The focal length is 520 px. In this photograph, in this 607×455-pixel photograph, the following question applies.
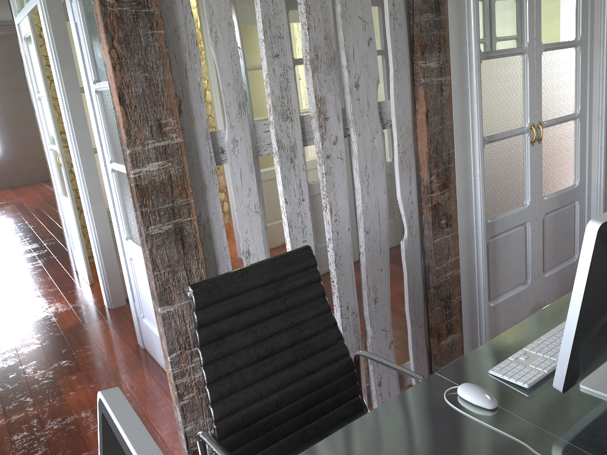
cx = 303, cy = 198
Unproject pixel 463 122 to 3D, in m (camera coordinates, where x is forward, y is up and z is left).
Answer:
(2.42, 0.35, -0.74)

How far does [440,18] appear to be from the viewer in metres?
2.25

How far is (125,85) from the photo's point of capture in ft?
5.07

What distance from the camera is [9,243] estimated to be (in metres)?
6.05

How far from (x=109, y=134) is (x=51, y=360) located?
4.93 feet

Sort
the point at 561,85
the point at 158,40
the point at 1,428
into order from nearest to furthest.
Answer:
the point at 158,40 → the point at 1,428 → the point at 561,85

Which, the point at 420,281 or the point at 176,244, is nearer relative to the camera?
the point at 176,244

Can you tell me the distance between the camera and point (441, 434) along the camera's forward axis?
3.89 ft

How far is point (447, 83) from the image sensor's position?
233 cm

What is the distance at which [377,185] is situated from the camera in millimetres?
2229

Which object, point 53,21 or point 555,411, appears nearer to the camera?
point 555,411

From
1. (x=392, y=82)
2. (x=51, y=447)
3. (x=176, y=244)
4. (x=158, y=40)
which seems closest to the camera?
(x=158, y=40)

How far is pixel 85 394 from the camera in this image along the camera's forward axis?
284 centimetres

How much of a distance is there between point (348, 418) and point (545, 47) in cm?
218

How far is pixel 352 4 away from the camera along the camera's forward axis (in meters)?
2.03

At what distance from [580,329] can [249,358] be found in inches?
34.1

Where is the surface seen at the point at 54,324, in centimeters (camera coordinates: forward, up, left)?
(376, -90, 178)

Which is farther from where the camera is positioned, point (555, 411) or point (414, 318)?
point (414, 318)

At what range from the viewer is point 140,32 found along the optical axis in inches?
60.9

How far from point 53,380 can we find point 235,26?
2.38 metres

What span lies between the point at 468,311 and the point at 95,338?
2.39 m

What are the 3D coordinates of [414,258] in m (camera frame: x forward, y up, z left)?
(2.42, -0.28, -0.51)

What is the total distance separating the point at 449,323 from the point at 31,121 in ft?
32.2
